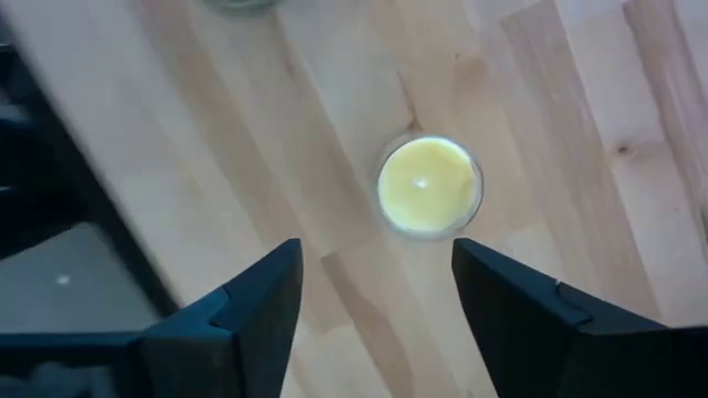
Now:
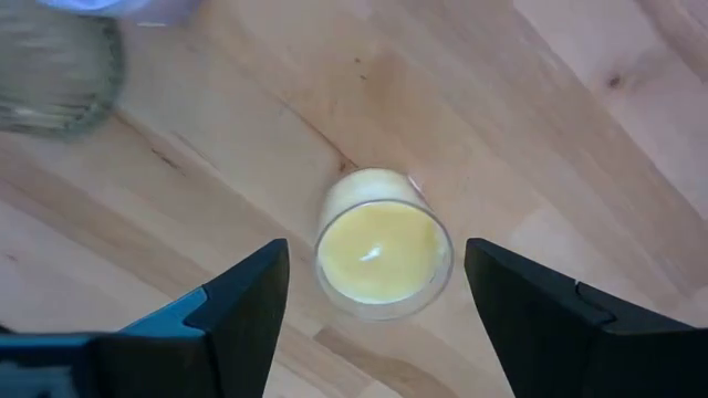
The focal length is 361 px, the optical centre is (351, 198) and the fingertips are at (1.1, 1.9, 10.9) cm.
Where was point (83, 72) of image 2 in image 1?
out of view
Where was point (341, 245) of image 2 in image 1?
[398, 168]
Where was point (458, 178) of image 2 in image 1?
[489, 172]
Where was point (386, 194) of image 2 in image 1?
[446, 146]
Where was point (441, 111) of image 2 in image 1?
[498, 117]
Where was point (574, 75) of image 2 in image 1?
[597, 131]
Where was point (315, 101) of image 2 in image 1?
[415, 71]
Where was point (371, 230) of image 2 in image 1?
[425, 165]
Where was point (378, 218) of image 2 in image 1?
[434, 158]
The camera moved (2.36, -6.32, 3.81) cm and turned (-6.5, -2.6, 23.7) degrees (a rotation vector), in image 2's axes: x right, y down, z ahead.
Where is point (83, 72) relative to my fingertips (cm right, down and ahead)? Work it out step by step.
In image 1: out of view, so can't triangulate
Estimated depth ≈ 13.8 cm
Right of the camera ≈ -10.4 cm
Down from the camera ≈ -4.9 cm
From the fingertips = (right, down, depth) - fingertips = (-10.4, -4.9, 13.8) - (1.1, 1.9, 10.9) = (-11.5, -6.8, 2.9) cm
Between the fingers? no
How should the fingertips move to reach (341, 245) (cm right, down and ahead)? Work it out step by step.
In image 1: (398, 168)
Lens distortion: small
With the camera's turn undone = (398, 168) rotated by (6.5, 2.6, -23.7) degrees = (390, 107)
Parallax in y = 107 - 245 = -138 px
Pixels from centre = 107 - 198 = -91 px
Depth = (focal length × move down - pixels from centre × move ahead) / parallax = (361 × (-6.32) - (-91) × 3.81) / (-138) = (-2281.52 - (-346.71)) / (-138) = -1934.81 / (-138) = 14.0 cm
Right of the camera = (x - centre x) × depth / focal length = (341 - 351) × 14.0 / 361 = -0.4 cm
Down from the camera = (y - centre y) × depth / focal length = (245 - 198) × 14.0 / 361 = 1.8 cm
From the fingertips = (right, down, depth) - fingertips = (-0.4, 1.8, 14.0) - (1.1, 1.9, 10.9) = (-1.5, -0.1, 3.1) cm
Between the fingers? no
